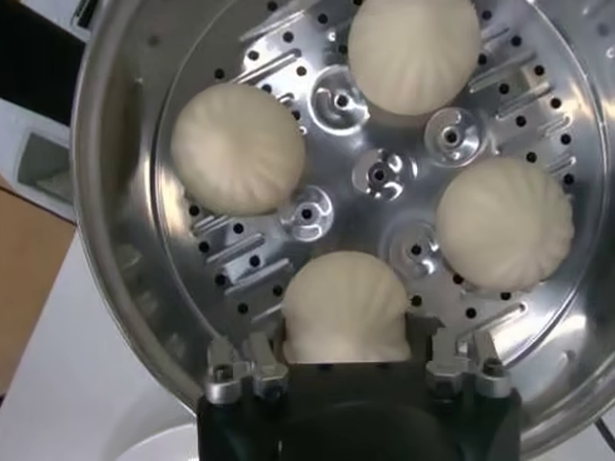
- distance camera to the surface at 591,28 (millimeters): 216
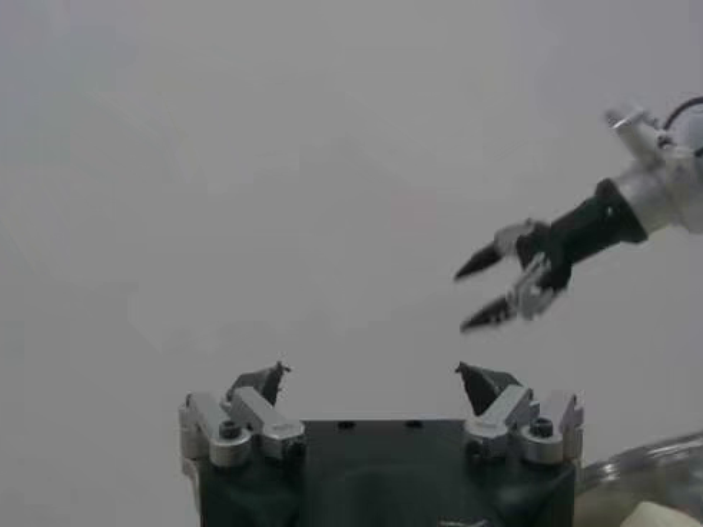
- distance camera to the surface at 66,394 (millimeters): 632
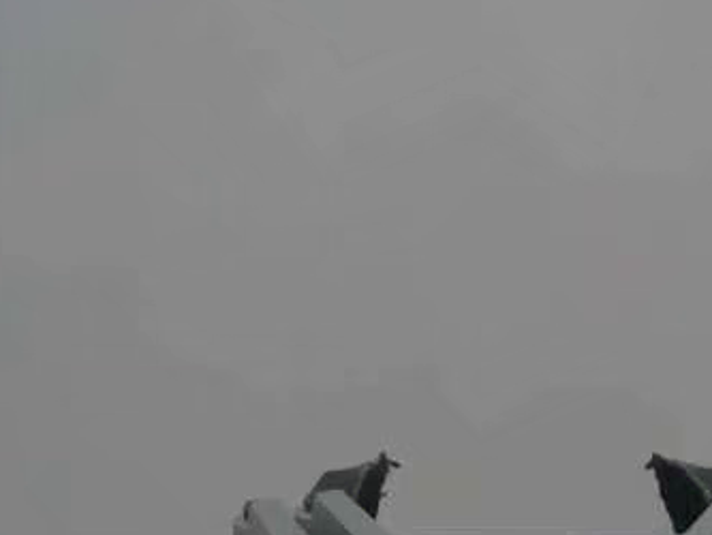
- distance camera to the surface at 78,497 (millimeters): 692
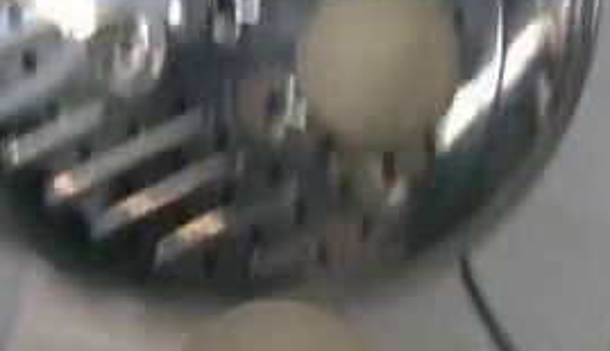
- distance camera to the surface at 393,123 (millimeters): 334
